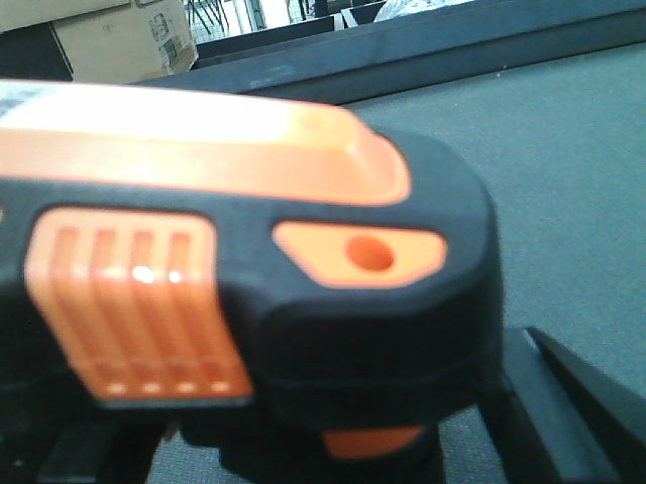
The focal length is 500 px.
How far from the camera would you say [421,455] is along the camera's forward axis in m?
0.10

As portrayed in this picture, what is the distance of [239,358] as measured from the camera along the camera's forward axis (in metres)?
0.06

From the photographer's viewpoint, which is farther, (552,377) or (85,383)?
(552,377)

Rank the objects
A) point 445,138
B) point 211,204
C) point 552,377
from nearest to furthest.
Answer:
1. point 211,204
2. point 552,377
3. point 445,138

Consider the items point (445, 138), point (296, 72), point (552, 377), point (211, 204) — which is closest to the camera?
point (211, 204)

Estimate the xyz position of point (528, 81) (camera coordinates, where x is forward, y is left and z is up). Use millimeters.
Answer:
(553, -228, 163)

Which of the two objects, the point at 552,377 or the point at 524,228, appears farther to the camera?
the point at 524,228

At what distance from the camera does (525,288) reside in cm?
27.8

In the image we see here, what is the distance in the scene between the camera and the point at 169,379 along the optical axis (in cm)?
6.3

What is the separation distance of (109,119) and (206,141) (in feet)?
0.05

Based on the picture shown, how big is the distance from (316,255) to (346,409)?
2.1 cm

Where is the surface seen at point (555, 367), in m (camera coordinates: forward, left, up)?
(0.085, -0.040, -0.024)

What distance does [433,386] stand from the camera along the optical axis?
63mm

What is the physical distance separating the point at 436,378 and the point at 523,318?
0.22m

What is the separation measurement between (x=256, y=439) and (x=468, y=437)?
0.15 meters

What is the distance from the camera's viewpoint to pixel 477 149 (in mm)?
438

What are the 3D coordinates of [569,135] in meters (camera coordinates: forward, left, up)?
(0.424, -0.210, 0.079)

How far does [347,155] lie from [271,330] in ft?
0.09

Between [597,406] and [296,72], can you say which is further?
[296,72]

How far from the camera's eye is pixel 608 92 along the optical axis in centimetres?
48.5

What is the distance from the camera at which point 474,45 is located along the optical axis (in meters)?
0.60

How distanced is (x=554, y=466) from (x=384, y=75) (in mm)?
592

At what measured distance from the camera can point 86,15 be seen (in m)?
0.61
